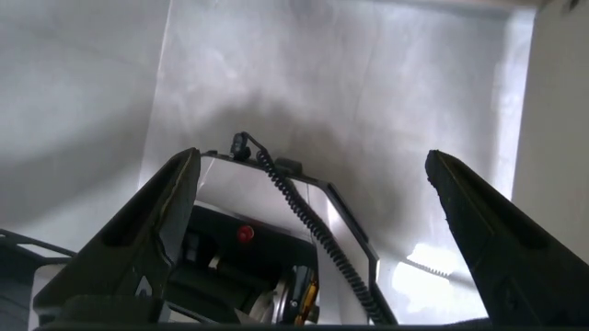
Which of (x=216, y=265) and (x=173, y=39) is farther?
(x=173, y=39)

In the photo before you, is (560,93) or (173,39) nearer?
(560,93)

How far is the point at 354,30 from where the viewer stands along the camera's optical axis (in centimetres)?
69.6

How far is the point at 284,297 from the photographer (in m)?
0.475

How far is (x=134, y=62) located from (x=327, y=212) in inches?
25.52

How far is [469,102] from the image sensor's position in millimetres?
640

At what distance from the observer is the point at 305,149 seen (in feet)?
2.432

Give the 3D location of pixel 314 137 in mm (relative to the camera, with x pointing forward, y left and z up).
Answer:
(732, -52, 68)

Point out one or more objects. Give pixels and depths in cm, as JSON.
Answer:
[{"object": "pale panel", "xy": [557, 138], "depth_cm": 41.5}, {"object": "grey floor", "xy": [369, 74], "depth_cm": 69.2}]

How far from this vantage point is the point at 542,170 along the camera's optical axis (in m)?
0.442

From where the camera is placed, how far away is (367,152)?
700 mm

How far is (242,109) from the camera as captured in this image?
30.59 inches

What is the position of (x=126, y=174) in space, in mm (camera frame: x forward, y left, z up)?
(840, 470, -25)

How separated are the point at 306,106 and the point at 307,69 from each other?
0.089m

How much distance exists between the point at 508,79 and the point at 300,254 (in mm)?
564

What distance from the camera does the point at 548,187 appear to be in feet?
1.390

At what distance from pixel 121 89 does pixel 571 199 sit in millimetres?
909
